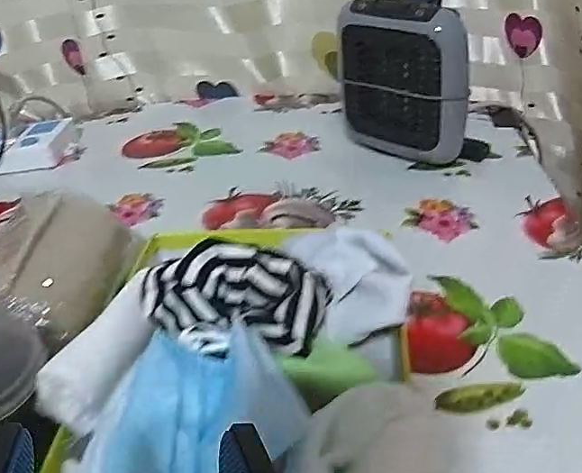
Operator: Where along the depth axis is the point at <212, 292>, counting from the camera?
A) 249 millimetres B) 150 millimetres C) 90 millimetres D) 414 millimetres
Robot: A) 249 millimetres
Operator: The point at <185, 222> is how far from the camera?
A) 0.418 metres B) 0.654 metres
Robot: A) 0.418 metres
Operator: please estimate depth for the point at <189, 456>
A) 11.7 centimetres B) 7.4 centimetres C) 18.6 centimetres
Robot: C) 18.6 centimetres
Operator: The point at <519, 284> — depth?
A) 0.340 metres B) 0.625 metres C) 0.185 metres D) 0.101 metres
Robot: A) 0.340 metres
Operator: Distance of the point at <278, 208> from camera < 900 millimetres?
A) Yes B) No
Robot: A) Yes
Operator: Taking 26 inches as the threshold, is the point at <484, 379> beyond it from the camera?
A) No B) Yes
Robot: A) No
